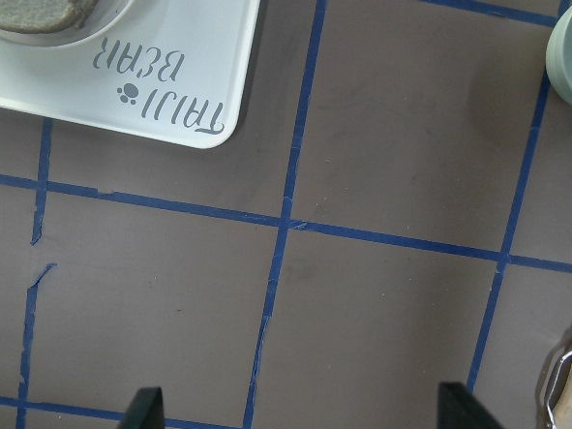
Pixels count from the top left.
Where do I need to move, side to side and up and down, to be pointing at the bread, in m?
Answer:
0.225 to the left, 0.228 up
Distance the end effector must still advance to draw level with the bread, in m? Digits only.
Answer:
0.260
